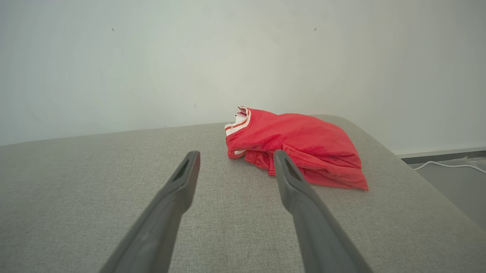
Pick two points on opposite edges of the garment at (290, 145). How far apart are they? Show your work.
Physical size: about 20.2 cm
Opposite edges: (225, 132), (360, 159)
Size in the image = sqrt((360 - 225)^2 + (159 - 132)^2) = 138 px
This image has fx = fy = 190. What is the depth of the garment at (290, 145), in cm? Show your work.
Depth = focal length * physical size / size in the image = 190 * 20.2 / 138 = 27.8 cm
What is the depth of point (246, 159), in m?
0.290
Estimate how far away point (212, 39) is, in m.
0.511
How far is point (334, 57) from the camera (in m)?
0.551
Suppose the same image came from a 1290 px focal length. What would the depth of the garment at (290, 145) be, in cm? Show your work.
Depth = focal length * physical size / size in the image = 1290 * 20.2 / 138 = 188.8 cm
